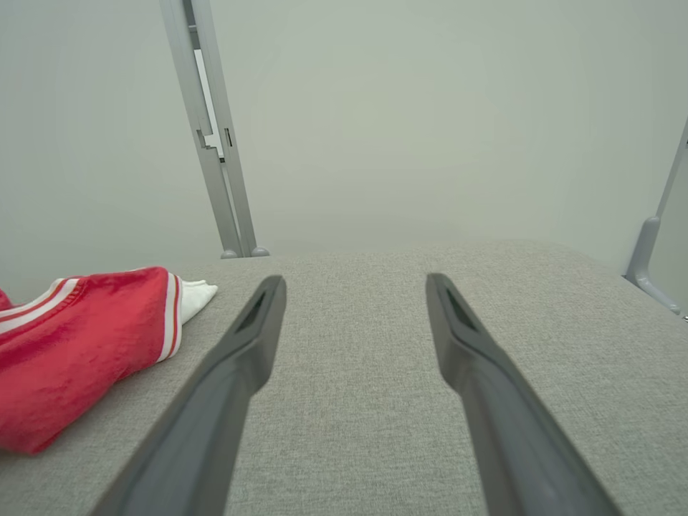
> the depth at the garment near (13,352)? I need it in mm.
220 mm.
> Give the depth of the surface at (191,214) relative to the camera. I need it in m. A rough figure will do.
Roughly 0.76 m.
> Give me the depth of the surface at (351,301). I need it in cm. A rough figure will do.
About 36 cm from the camera.
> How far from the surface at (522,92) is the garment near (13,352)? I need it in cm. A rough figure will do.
About 83 cm apart.
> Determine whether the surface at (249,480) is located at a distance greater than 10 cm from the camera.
yes
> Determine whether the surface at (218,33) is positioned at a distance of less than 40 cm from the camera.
no
